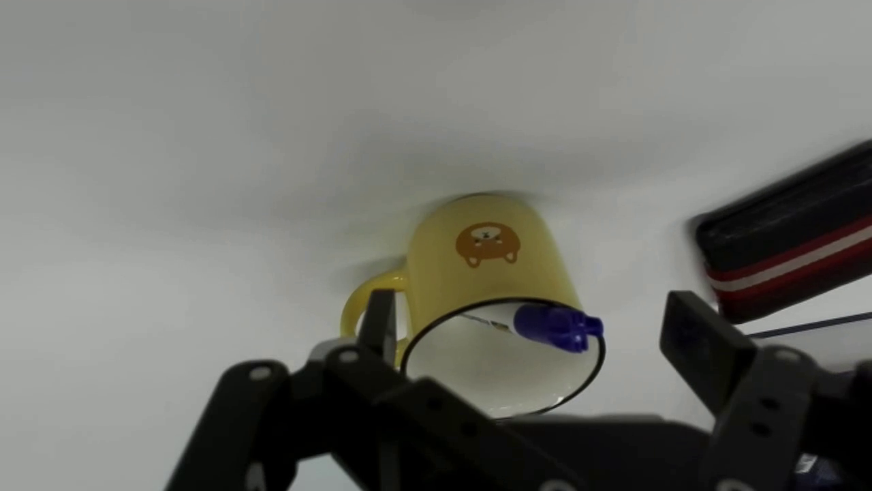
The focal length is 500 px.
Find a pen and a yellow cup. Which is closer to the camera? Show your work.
Pen: at (554, 327), depth: about 19.3 cm
Yellow cup: at (487, 273), depth: about 21.9 cm
Comparison: 19.3 < 21.9
Closer: pen
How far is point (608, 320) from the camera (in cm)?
35.2
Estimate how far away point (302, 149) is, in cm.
24.7
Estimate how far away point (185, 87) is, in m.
0.223
